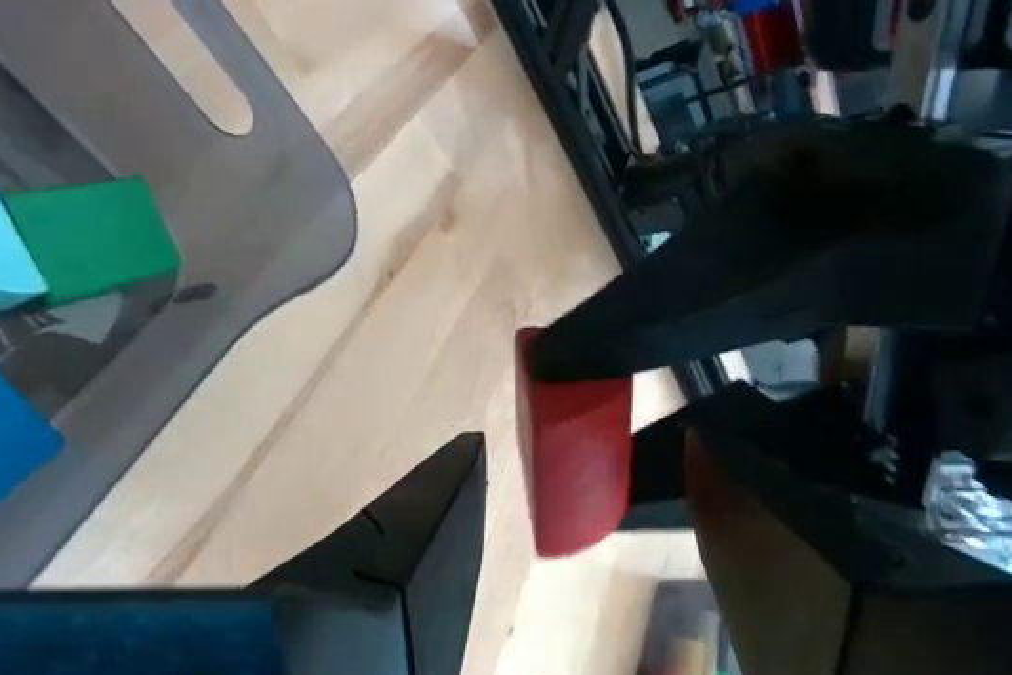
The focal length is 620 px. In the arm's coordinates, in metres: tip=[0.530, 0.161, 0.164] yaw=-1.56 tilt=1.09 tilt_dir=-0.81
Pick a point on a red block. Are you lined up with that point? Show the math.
Red block: pixel (576, 416)
Spot straight below the gripper: (579, 451)
Gap right in the image ≈ -0.004 m
Gap up in the image ≈ 0.005 m
Image right, in the arm's axes = (cos(yaw), sin(yaw)) = (cos(-1.56), sin(-1.56)) = (0.011, -1.000)
Image up, in the arm's axes = (-sin(yaw), cos(yaw)) = (1.000, 0.011)
Move = gap right × image right + gap up × image up = -0.004 × (0.011, -1.000) + 0.005 × (1.000, 0.011) = (0.005, 0.004) m
New position = tip + move = (0.530, 0.161) + (0.005, 0.004) = (0.535, 0.165) m
Length of the move = √(0.005² + 0.004²) = 0.006 m
Lined up (within 0.02 m)? 0.006 < 0.02, so yes
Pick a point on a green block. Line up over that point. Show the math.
Green block: pixel (92, 229)
Spot straight below the gripper: (579, 451)
Gap right in the image ≈ -0.039 m
Gap up in the image ≈ 0.067 m
Image right, in the arm's axes = (cos(yaw), sin(yaw)) = (cos(-1.56), sin(-1.56)) = (0.011, -1.000)
Image up, in the arm's axes = (-sin(yaw), cos(yaw)) = (1.000, 0.011)
Move = gap right × image right + gap up × image up = -0.039 × (0.011, -1.000) + 0.067 × (1.000, 0.011) = (0.067, 0.040) m
New position = tip + move = (0.530, 0.161) + (0.067, 0.040) = (0.597, 0.201) m
Length of the move = √(0.067² + 0.040²) = 0.078 m
Already lined up (within 0.02 m)? 0.078 ≥ 0.02, so no
